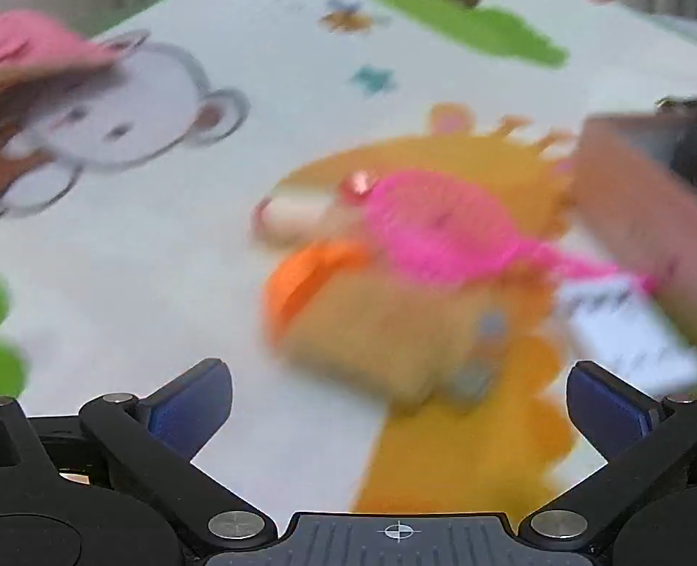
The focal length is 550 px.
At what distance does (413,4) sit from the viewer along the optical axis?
603 millimetres

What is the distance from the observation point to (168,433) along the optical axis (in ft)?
0.350

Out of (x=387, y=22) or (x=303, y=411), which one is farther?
(x=387, y=22)

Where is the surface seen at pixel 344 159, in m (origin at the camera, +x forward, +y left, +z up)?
(0.409, 0.004, 0.093)

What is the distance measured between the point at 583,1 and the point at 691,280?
661 millimetres

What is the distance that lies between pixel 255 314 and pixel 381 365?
8.2 cm

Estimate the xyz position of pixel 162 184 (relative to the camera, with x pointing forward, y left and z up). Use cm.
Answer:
(36.2, 13.0, 6.6)

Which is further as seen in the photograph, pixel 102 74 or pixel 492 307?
pixel 102 74

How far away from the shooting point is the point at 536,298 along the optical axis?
272mm

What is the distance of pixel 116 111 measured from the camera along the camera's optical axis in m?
0.408

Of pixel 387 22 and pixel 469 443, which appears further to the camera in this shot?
pixel 387 22

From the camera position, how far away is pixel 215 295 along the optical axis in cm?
28.7

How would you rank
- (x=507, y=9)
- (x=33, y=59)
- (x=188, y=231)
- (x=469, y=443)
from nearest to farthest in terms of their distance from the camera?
1. (x=469, y=443)
2. (x=188, y=231)
3. (x=33, y=59)
4. (x=507, y=9)

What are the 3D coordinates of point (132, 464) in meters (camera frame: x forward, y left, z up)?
(0.076, 0.033, -0.028)

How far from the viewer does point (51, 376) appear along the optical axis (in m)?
0.239

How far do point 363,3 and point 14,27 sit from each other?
388 millimetres

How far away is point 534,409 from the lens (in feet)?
0.708

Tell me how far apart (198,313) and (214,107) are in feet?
0.752

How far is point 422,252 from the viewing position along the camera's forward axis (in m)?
0.264

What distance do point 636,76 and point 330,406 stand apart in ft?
1.872

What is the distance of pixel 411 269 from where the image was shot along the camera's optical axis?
10.50 inches

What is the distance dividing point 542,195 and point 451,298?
15.4 centimetres

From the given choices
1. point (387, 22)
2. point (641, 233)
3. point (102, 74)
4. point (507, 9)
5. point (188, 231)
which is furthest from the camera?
point (507, 9)
